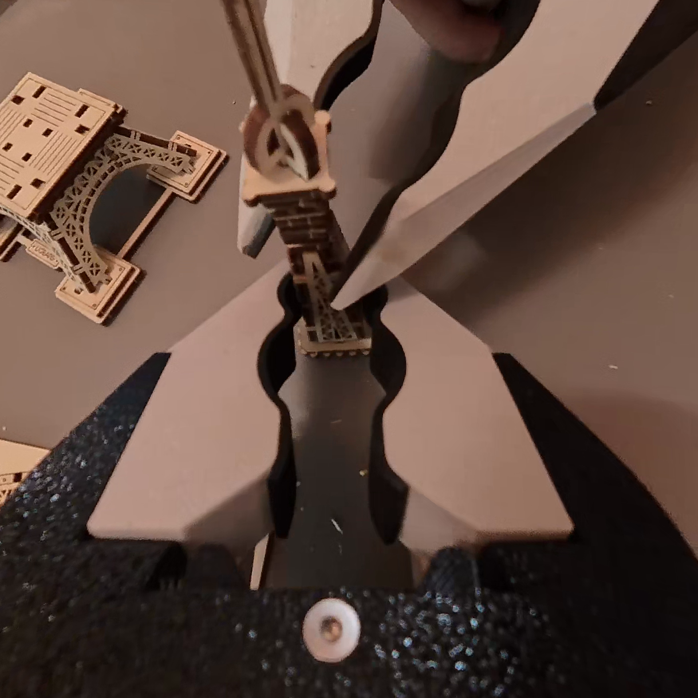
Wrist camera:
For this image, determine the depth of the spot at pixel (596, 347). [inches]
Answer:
Close to 5.8 in.
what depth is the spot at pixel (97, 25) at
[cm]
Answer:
The camera is 21.3 cm from the spot at pixel (97, 25).
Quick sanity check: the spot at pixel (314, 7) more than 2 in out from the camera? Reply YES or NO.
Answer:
YES
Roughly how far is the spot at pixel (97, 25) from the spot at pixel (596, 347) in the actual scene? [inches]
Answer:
Just about 10.5 in.
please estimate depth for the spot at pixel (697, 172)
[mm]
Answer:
Estimated at 158 mm.
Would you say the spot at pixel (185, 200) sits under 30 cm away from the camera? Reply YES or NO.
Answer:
YES
